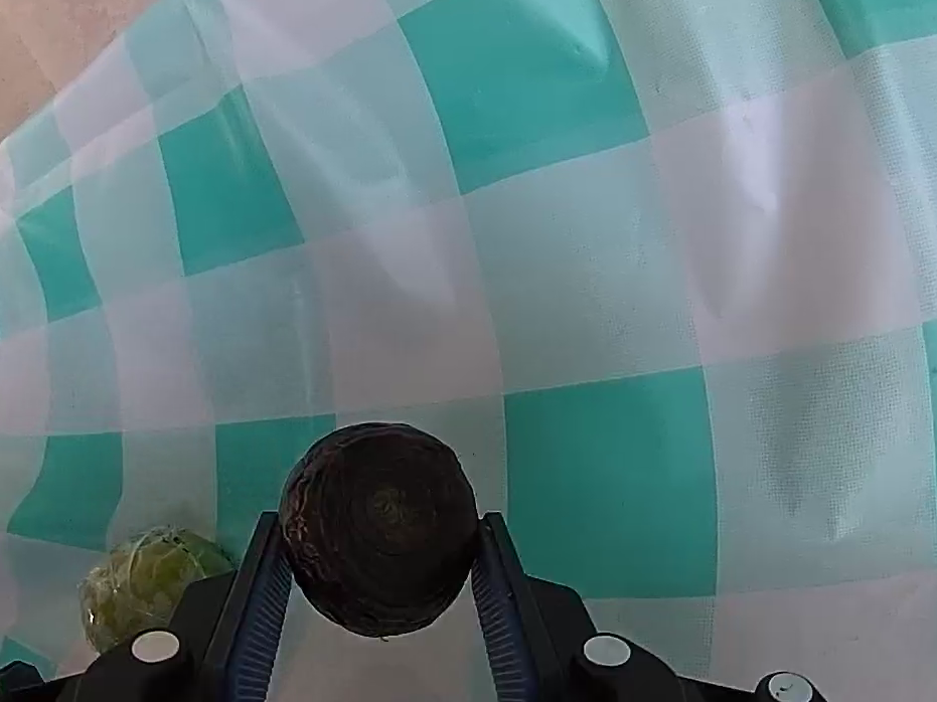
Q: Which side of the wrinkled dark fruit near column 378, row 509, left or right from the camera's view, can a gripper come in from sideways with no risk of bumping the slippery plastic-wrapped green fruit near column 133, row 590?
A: right
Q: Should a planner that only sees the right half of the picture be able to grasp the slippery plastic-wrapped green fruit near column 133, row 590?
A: no
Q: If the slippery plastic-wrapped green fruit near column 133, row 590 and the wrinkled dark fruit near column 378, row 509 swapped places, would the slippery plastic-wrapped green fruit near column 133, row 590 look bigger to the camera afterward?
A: yes
